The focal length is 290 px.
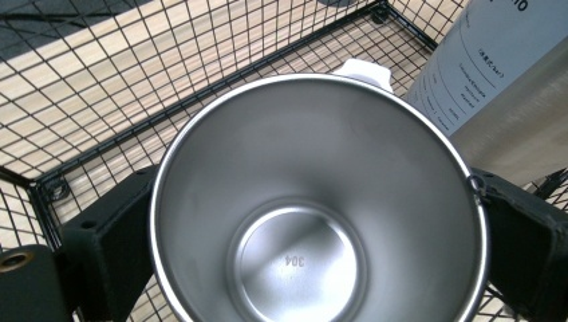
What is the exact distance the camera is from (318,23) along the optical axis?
0.246 m

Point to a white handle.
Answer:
(362, 69)

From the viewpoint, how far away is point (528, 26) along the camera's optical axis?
3.73 inches

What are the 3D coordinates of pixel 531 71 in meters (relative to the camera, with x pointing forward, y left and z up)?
(0.099, -0.086, 0.030)

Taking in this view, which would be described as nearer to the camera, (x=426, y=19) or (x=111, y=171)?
(x=111, y=171)

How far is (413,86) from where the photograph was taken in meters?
0.172

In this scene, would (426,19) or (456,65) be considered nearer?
(456,65)

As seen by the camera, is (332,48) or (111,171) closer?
(111,171)

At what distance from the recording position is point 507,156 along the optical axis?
128 millimetres

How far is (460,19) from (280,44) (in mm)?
148

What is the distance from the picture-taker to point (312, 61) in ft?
0.796

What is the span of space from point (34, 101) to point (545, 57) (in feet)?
0.994

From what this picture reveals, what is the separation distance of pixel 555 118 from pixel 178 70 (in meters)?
0.232

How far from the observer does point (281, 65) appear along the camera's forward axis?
0.786ft

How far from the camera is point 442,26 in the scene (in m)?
0.259

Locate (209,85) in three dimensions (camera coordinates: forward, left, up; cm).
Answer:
(22.3, 5.6, 5.8)

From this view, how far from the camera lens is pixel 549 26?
3.52 inches

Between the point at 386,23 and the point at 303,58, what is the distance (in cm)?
8.8
